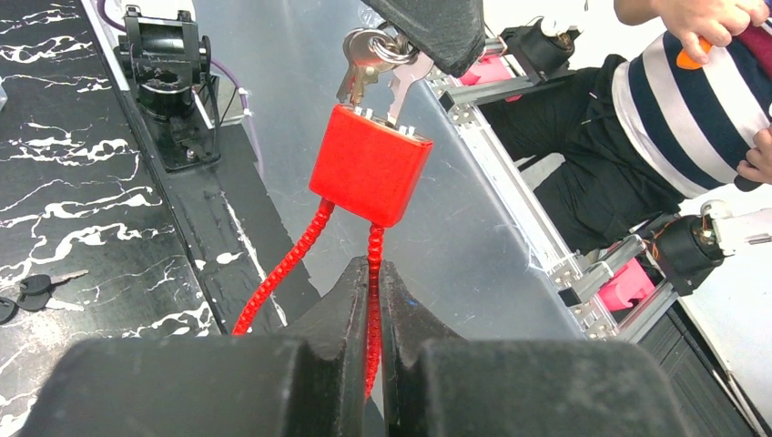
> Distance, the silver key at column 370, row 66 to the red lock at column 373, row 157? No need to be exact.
roughly 28 millimetres
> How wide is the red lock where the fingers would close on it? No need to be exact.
roughly 33 millimetres
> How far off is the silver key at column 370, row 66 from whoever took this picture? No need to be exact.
roughly 121 millimetres
